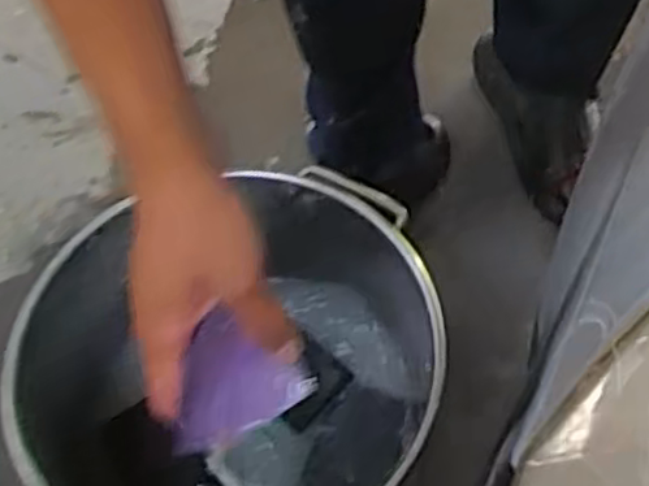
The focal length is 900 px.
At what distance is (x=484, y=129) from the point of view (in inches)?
48.51

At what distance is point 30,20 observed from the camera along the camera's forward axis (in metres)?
1.231

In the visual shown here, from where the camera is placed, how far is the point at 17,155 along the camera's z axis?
1113 mm

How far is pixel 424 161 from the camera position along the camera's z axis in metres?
1.022

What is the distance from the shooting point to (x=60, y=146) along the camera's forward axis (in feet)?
3.639

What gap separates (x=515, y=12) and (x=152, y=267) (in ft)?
2.059

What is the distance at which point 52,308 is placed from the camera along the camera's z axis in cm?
67.7

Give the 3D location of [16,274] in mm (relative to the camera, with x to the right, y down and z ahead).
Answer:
(-353, 37, 1048)

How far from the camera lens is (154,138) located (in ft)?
1.347

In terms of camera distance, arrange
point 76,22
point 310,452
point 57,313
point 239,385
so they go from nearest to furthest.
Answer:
point 76,22
point 239,385
point 57,313
point 310,452

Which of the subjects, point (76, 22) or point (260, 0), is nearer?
point (76, 22)

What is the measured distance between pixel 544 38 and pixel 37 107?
631 mm

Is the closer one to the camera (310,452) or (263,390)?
(263,390)

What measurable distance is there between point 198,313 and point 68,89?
77.7 cm

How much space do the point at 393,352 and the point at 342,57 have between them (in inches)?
10.49

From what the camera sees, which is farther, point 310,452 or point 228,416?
point 310,452

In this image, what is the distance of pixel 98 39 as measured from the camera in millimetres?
395

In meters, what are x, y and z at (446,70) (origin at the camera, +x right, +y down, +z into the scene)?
(0.170, -0.240, 1.246)

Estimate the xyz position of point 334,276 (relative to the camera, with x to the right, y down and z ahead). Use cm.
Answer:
(0.9, 3.0, 80.4)

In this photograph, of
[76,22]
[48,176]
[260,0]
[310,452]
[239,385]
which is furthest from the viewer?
[260,0]

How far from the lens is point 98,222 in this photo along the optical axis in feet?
2.335

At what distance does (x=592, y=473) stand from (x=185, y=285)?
221 mm

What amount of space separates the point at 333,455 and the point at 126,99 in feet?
1.482
